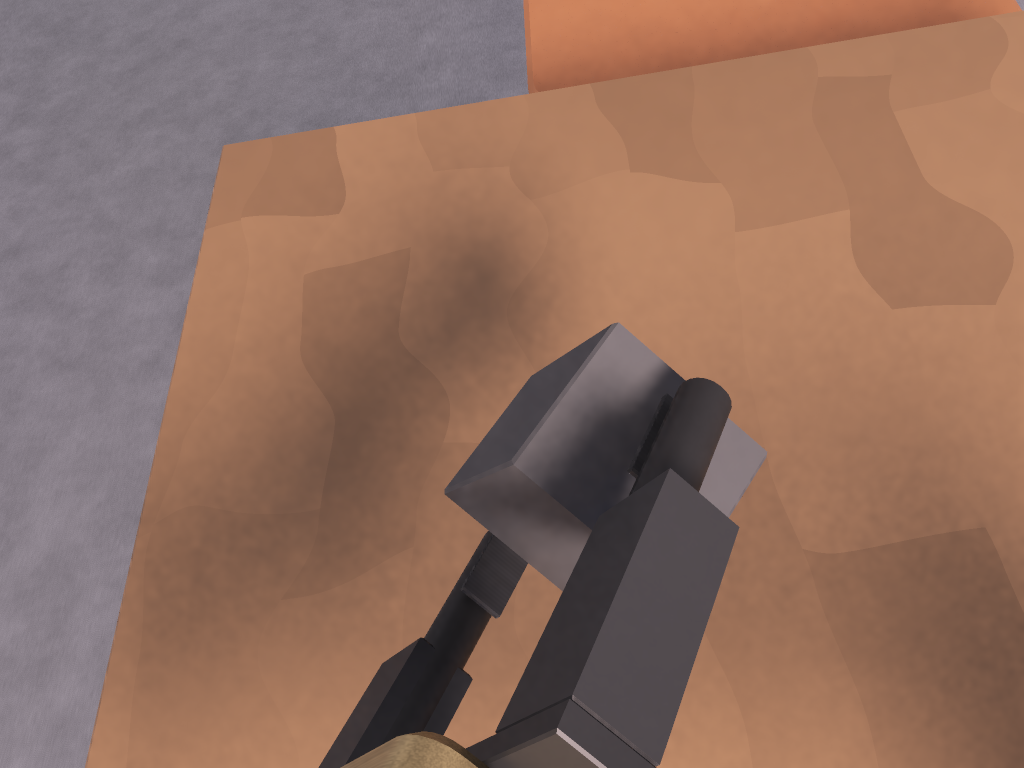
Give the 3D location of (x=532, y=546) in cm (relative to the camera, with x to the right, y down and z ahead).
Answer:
(0.5, 4.2, 26.1)

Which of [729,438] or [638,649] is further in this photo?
[729,438]

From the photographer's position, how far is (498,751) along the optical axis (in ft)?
0.50

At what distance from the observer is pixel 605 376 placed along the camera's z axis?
23.2cm

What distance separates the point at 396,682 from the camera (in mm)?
241

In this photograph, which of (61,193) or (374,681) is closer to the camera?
(374,681)

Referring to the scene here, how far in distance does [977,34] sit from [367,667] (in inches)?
19.27

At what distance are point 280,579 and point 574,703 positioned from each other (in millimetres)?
307

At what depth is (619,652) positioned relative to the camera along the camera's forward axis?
155 mm

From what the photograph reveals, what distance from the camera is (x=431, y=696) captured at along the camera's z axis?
243 millimetres

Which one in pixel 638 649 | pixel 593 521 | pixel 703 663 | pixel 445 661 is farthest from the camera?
pixel 703 663

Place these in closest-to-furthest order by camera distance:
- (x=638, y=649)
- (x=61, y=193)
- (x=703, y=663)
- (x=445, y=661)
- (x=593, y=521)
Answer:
(x=638, y=649) < (x=593, y=521) < (x=445, y=661) < (x=703, y=663) < (x=61, y=193)

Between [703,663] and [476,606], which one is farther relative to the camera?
[703,663]

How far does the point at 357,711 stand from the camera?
0.824 ft

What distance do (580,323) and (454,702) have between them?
27.3 centimetres

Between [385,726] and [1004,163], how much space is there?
44.0cm

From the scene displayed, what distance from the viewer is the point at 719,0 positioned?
0.96 m

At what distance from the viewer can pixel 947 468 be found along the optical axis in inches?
16.15

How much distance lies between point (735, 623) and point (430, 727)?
178mm

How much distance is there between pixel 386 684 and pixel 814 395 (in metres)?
0.27

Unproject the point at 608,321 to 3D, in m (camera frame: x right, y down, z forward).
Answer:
(0.047, -0.031, 0.491)

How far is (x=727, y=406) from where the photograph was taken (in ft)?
0.72

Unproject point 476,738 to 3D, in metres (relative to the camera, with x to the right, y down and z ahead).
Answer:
(-0.013, 0.132, 0.373)
